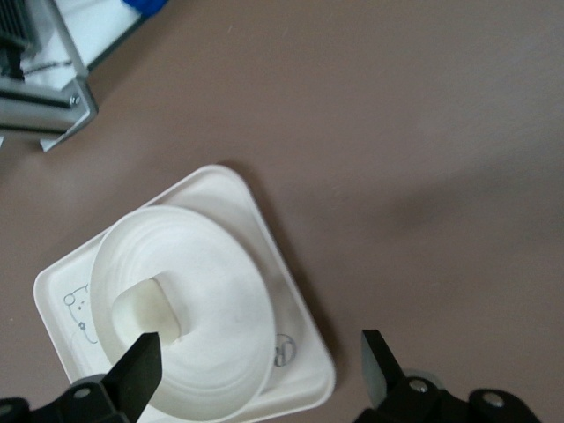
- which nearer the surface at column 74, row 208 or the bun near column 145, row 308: The bun near column 145, row 308
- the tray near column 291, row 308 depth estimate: 277 mm
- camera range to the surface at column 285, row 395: 285 mm
